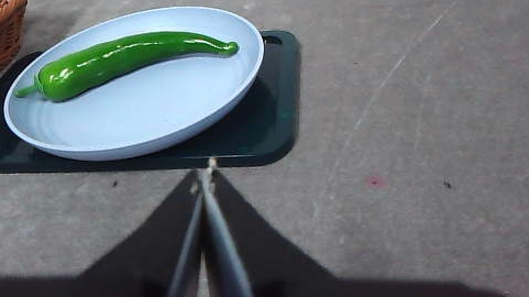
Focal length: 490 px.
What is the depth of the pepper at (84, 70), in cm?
39.4
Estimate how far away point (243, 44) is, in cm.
39.4
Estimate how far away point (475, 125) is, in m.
0.302
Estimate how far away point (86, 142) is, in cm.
35.4
